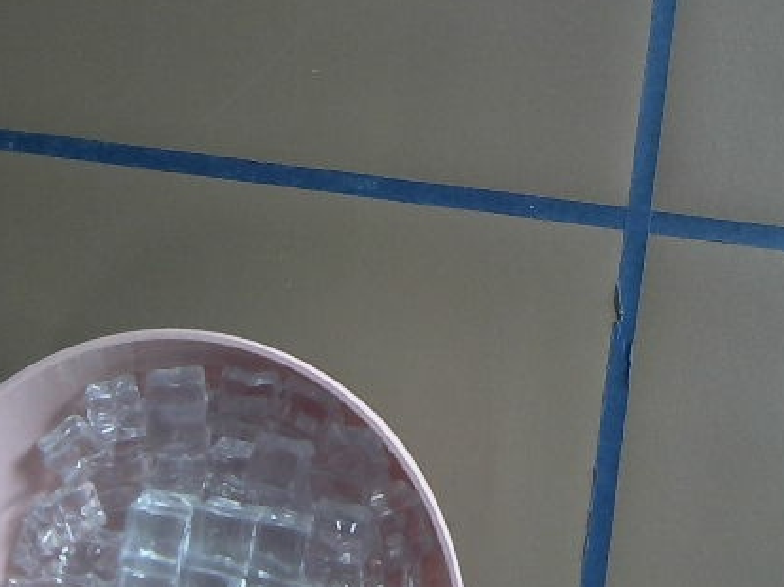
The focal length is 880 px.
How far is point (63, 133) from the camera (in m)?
0.41
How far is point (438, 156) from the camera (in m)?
0.39
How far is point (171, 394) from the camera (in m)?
0.34
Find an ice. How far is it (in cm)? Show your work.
Pixel: (114, 400)
Edges: (107, 381), (122, 439)
Size in the image = √((122 − 107)² + (439 − 381)²) = 60 px
Actual size ≈ 2.4 cm
Depth = focal length × actual size ÷ size in the image = 880 × 2.4 ÷ 60 = 35.2 cm
